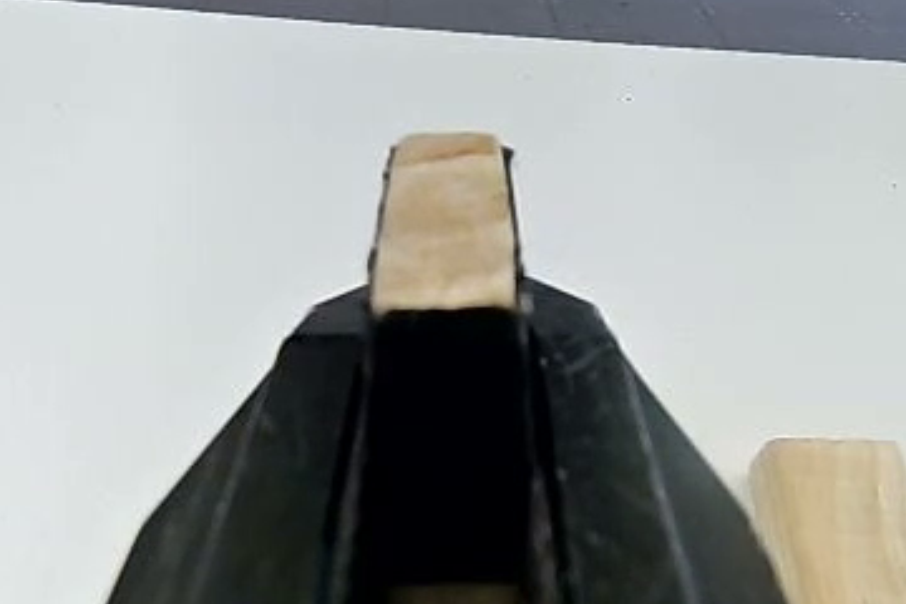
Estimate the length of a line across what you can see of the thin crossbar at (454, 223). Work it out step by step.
True span ≈ 1.3 cm
Endpoints: (377, 227), (513, 220)
Apparent span = √((513 - 377)² + (227 - 220)²) = 136 px
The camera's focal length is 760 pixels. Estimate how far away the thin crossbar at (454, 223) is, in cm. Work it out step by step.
Distance from the camera = focal length · true span / apparent span = 760 · 1.3 / 136 = 7.3 cm
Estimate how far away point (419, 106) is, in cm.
34.9
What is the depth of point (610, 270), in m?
0.277
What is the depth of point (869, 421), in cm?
23.6
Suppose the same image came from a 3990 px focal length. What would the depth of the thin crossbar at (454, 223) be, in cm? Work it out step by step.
Distance from the camera = focal length · true span / apparent span = 3990 · 1.3 / 136 = 38.1 cm
